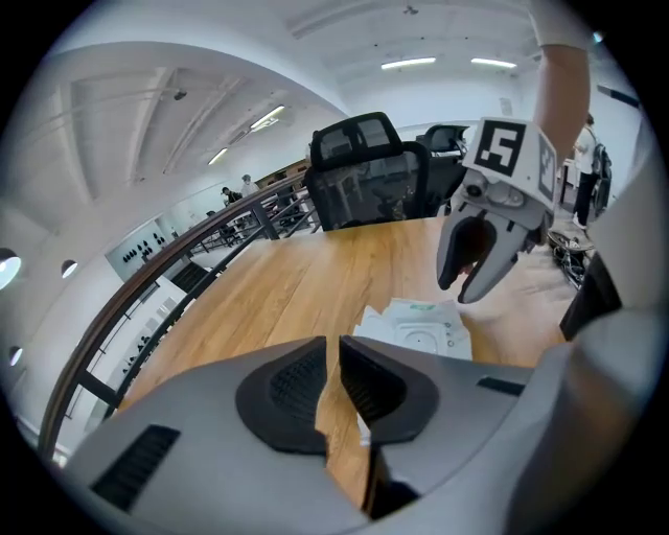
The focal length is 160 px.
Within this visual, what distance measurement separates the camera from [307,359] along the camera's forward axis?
3.33 inches

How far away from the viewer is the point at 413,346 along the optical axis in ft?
0.551

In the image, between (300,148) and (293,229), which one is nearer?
(293,229)

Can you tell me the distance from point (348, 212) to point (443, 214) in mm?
860

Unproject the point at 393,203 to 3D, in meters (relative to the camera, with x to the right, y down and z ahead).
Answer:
(0.251, -0.238, 0.601)

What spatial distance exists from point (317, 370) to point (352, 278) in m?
0.282

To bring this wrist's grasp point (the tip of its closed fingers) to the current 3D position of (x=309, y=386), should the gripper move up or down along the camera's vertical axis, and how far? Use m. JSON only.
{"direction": "down", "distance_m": 0.024}

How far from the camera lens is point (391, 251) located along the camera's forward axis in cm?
40.4

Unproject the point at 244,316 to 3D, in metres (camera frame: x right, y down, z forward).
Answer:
(-0.232, 0.145, 0.371)

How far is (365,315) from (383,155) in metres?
0.568

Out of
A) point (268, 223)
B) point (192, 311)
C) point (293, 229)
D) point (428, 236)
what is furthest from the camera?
point (293, 229)

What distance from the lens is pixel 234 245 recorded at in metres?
3.849

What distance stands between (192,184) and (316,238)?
689.6 cm

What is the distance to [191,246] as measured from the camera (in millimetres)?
600

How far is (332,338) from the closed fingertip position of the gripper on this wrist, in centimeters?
16.8

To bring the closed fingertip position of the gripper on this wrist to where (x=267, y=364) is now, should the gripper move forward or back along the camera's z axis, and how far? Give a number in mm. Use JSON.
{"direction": "back", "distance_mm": 45}

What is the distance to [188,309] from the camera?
48.5 cm

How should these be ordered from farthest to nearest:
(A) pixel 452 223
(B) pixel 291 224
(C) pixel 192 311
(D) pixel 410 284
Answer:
(B) pixel 291 224 > (C) pixel 192 311 > (D) pixel 410 284 > (A) pixel 452 223

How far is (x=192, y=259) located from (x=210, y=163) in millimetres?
3659

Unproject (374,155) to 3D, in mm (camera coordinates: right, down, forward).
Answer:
(162, -405, 524)

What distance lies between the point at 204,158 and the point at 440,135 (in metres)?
7.001

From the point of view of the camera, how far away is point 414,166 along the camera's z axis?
496 mm

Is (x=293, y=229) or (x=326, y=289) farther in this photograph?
(x=293, y=229)

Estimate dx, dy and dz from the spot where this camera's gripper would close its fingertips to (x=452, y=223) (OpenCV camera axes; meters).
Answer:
(0.146, -0.102, 0.062)

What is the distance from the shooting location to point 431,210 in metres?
1.058

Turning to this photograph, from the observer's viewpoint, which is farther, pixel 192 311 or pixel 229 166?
pixel 229 166

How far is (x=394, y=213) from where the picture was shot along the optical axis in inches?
24.38
